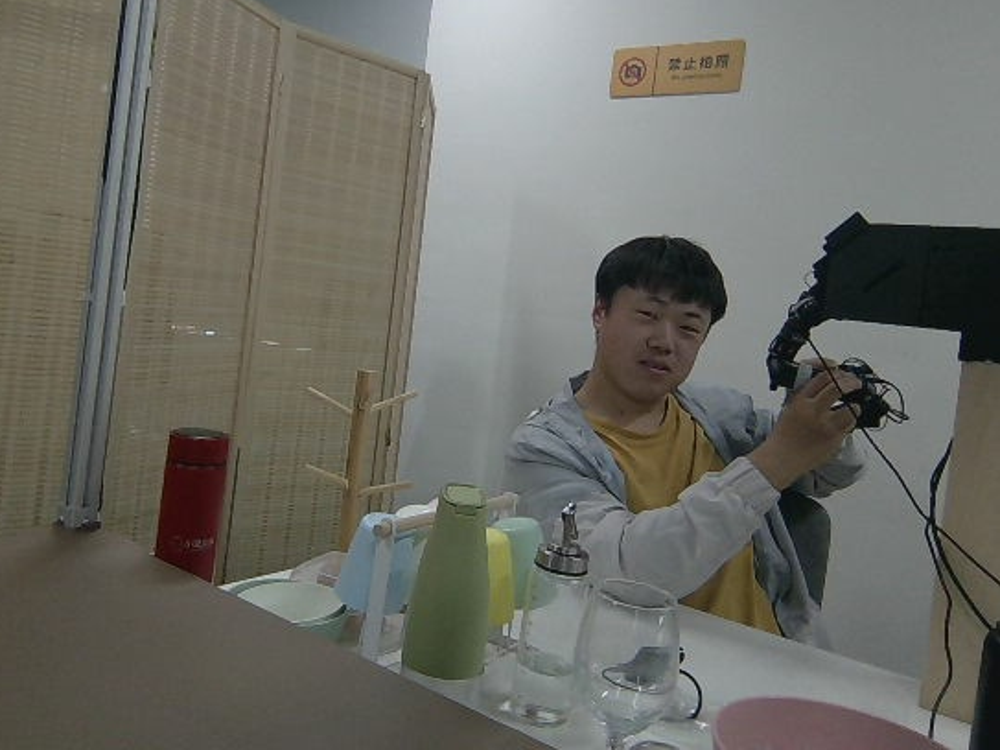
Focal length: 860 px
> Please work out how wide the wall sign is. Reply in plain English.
About 0.16 m.
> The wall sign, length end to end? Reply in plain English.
I'd put the wall sign at 0.38 m.
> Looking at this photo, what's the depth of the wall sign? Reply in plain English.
Somewhere near 2.53 m.
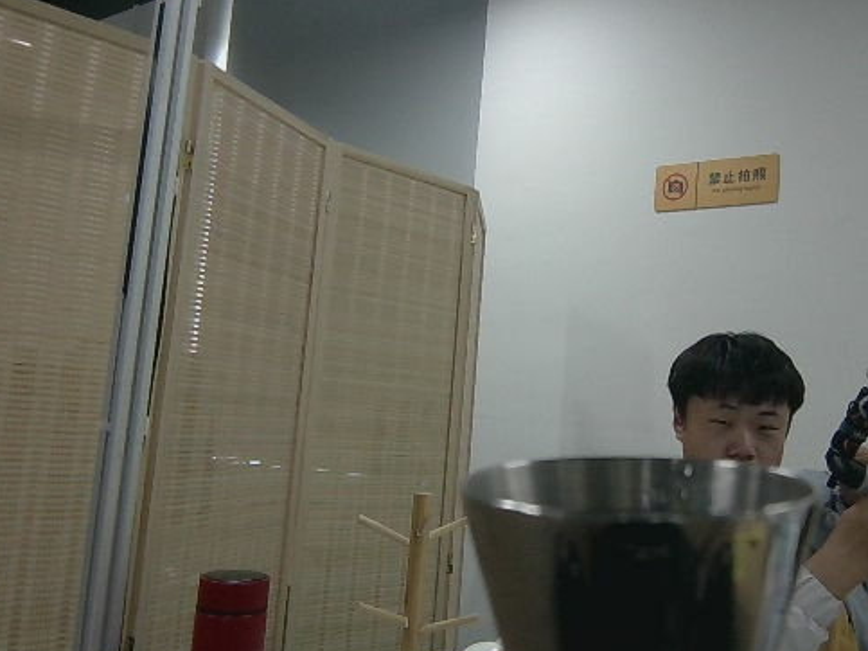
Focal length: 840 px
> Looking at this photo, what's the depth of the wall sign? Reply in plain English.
Somewhere near 2.52 m.
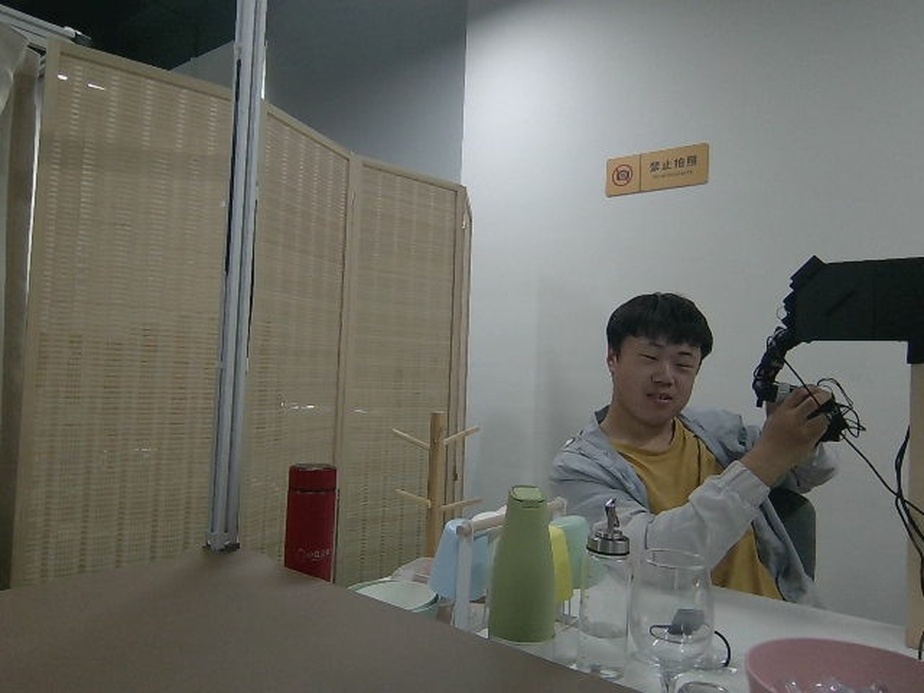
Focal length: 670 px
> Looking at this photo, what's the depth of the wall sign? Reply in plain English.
Somewhere near 2.49 m.
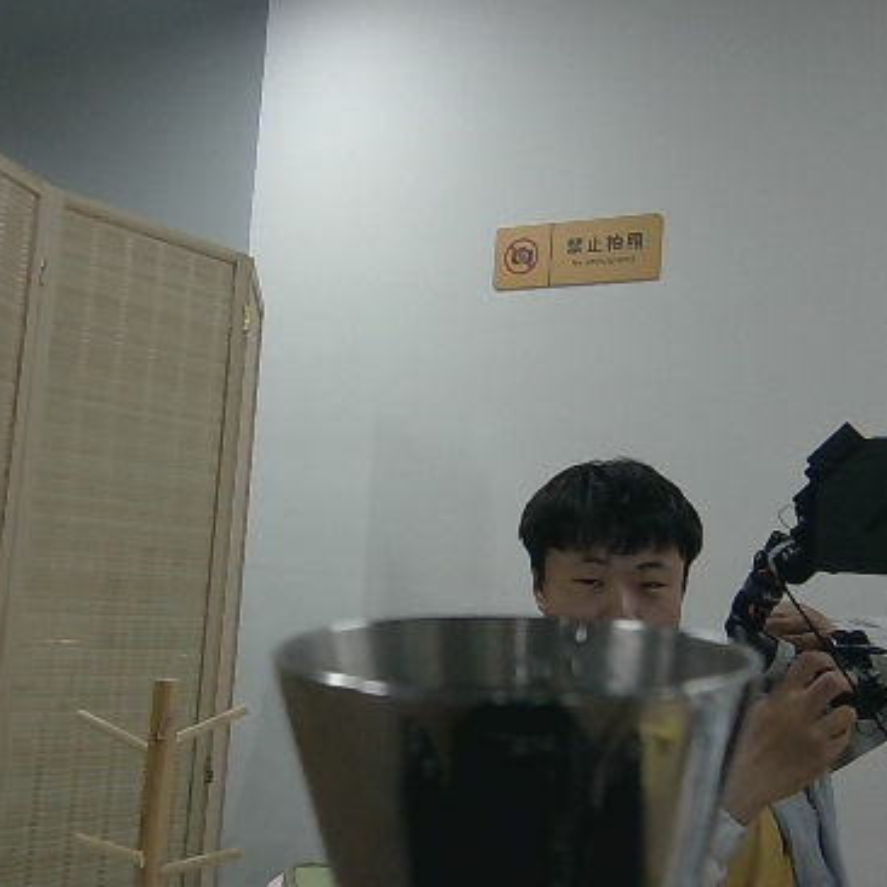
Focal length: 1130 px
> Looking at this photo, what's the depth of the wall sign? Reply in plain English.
Somewhere near 2.50 m.
